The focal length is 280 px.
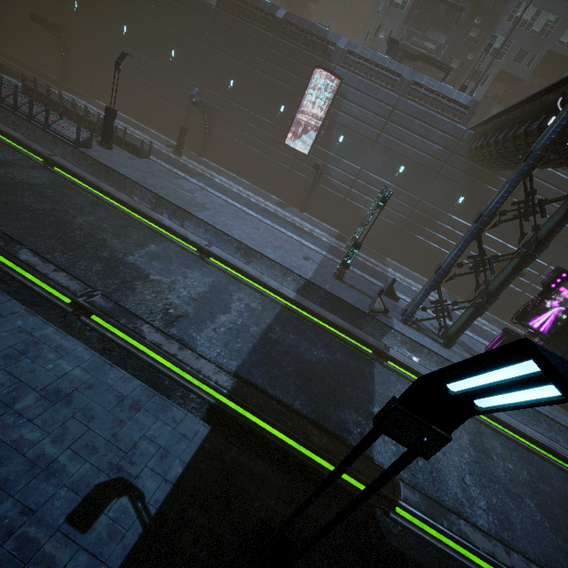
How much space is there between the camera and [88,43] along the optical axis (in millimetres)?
29234

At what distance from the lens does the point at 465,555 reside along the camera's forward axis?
7250 mm

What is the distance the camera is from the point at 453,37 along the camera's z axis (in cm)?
3041

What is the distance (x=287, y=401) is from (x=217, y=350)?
2899 mm

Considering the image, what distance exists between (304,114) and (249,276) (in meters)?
19.4

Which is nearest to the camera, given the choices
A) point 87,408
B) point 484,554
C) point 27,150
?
point 87,408

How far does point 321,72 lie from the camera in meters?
24.2

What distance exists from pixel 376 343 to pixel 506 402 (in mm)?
12705

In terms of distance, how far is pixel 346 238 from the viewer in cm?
2723

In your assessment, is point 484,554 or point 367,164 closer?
point 484,554

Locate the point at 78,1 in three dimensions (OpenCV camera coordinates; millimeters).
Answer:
(-20448, -28133, 28266)

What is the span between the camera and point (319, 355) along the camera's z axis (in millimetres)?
11930

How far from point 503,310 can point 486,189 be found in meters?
11.4

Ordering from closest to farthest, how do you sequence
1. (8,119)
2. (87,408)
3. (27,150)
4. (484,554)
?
1. (87,408)
2. (484,554)
3. (27,150)
4. (8,119)

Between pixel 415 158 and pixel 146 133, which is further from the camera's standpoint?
pixel 146 133

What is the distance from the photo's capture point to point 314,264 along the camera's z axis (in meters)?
17.6

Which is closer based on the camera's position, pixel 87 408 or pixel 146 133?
pixel 87 408

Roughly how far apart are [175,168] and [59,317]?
1730 cm

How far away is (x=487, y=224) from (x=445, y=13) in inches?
1263

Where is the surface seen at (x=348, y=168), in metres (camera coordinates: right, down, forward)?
(5.90, -10.63, 26.06)

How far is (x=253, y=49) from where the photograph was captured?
25.1 meters

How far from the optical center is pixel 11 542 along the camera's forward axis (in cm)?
379

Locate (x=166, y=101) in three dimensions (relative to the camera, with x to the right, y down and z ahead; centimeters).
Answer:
(-1200, -1861, 2898)
